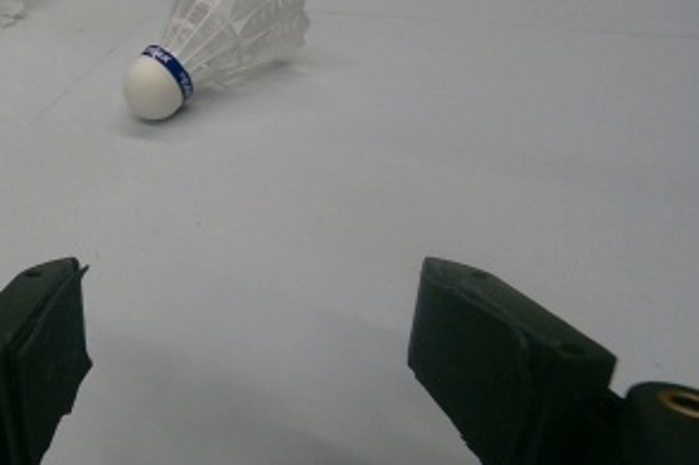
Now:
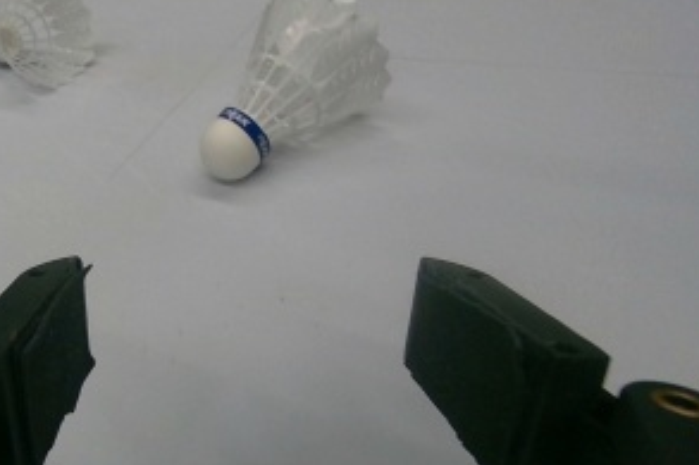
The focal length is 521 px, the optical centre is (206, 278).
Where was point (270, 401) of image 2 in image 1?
[182, 315]
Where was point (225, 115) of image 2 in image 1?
[148, 53]
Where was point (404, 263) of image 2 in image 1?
[316, 191]
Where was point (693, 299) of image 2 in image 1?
[570, 215]
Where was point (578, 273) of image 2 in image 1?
[474, 195]
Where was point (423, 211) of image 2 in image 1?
[337, 145]
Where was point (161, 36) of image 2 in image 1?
out of view
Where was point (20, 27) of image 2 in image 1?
out of view
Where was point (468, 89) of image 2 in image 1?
[387, 40]
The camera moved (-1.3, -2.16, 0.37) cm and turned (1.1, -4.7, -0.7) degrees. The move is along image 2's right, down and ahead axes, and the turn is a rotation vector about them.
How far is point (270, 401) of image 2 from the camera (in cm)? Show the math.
Match in image 1: (182, 315)
Lens distortion: small
Without the rotation = (182, 315) rotated by (-1.1, 4.7, 0.7) degrees = (224, 325)
Disparity in y = 325 - 401 = -76 px
Pixels from centre = 325 - 278 = 47 px
Depth = (focal length * move down - pixels from centre * move ahead) / disparity = (521 * (-2.16) - 47 * 0.37) / (-76) = (-1125.36 - 17.39) / (-76) = -1142.75 / (-76) = 15.0 cm
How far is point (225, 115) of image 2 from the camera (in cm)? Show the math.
Match in image 1: (148, 53)
Lens distortion: small
Without the rotation = (148, 53) rotated by (-1.1, 4.7, 0.7) degrees = (194, 66)
Disparity in y = 66 - 115 = -49 px
Pixels from centre = 66 - 278 = -212 px
Depth = (focal length * move down - pixels from centre * move ahead) / disparity = (521 * (-2.16) - (-212) * 0.37) / (-49) = (-1125.36 - (-78.44)) / (-49) = -1046.92 / (-49) = 21.4 cm
